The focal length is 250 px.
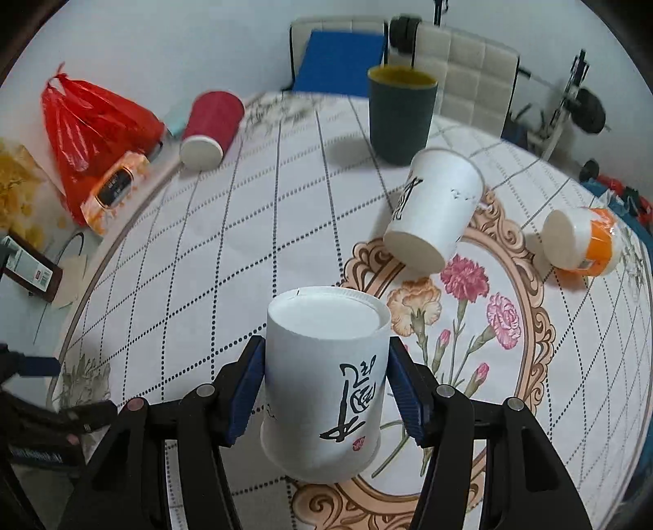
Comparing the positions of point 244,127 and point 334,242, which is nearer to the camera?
point 334,242

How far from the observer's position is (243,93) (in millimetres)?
734

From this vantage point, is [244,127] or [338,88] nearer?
[244,127]

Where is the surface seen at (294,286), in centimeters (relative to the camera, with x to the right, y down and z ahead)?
(-2.5, 0.8, 21.2)

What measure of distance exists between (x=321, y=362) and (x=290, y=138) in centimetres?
33.8

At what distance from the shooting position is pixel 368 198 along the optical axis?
9.89 inches

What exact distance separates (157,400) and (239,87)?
3.231 ft

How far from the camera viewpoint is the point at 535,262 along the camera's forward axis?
19.6cm

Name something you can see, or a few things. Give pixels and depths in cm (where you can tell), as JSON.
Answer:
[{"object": "floral tablecloth", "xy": [253, 228], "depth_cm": 24.8}, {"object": "white paper cup", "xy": [327, 375], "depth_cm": 8.3}, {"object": "dark green cup", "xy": [400, 116], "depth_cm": 20.0}, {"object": "red cup", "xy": [210, 129], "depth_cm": 27.8}, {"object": "orange-and-white tub", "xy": [582, 243]}, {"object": "red bag", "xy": [90, 135]}]

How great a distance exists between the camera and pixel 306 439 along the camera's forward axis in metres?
0.09

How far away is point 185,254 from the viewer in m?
0.24

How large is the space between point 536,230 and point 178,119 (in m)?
0.76

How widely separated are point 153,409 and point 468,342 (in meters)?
0.21

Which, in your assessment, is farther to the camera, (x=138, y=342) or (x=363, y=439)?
(x=138, y=342)

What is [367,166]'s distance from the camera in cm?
27.6

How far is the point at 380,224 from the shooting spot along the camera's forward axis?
233 millimetres

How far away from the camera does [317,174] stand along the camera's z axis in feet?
0.91

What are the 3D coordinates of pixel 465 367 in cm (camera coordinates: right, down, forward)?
(10.9, 7.0, 16.4)
